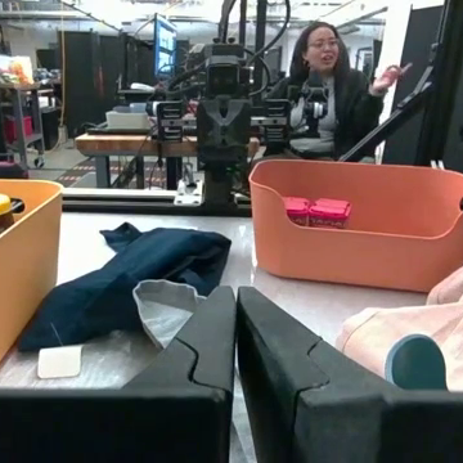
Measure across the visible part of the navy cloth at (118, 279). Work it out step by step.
Physical span ≈ 22.6 cm
Edge pixels: (48, 293), (227, 258)
Apparent span = √((227 - 48)² + (293 - 258)²) = 182 px
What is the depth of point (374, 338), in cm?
33.9
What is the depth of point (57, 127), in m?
5.241
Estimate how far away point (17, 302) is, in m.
0.386
